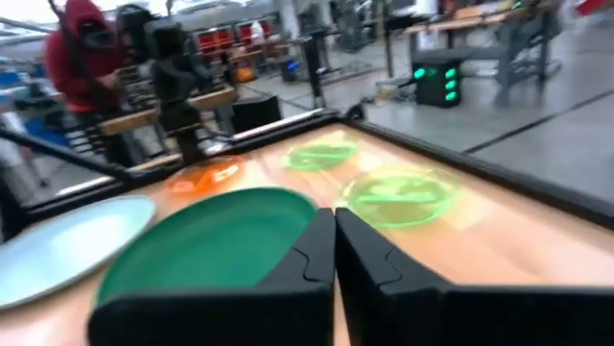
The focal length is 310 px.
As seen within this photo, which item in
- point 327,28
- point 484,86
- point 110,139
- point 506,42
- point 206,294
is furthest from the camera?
point 327,28

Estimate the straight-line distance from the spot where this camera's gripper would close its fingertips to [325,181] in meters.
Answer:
0.42

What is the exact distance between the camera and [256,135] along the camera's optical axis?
2.578ft

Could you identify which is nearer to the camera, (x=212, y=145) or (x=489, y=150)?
(x=212, y=145)

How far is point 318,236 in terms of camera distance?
0.08 meters

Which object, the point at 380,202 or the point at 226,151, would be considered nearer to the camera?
the point at 380,202

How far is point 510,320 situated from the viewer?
35 millimetres

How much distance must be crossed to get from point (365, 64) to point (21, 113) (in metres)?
4.24

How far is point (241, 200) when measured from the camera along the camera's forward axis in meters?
0.46

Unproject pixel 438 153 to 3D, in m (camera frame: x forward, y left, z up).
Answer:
(0.510, -0.217, 0.033)

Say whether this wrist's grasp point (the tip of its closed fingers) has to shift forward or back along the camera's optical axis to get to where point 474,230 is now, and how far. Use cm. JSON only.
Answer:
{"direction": "forward", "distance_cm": 23.9}

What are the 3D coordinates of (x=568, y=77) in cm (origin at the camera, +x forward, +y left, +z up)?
(332.6, -283.5, 103.8)

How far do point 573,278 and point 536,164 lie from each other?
2.13 m

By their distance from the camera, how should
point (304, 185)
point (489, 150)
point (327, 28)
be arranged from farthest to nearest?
point (327, 28), point (489, 150), point (304, 185)

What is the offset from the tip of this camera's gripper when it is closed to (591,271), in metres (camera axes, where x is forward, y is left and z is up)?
(0.162, -0.241, -0.068)

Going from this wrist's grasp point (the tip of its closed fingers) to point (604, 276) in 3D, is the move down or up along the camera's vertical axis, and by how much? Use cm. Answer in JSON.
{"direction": "down", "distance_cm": 7.0}

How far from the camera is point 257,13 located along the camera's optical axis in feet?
14.95

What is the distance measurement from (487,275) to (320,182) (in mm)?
293

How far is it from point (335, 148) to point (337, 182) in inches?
5.30

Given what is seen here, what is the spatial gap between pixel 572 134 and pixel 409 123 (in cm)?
128.0

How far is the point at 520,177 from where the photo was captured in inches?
15.79

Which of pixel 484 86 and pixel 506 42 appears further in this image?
pixel 484 86

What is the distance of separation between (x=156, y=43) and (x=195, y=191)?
263 millimetres

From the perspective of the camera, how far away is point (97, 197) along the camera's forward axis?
0.65 meters

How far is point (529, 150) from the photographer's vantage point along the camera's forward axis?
2.16 m

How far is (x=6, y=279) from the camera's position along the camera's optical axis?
0.45m

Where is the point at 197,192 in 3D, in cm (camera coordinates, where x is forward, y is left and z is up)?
(58.9, 20.9, -3.7)
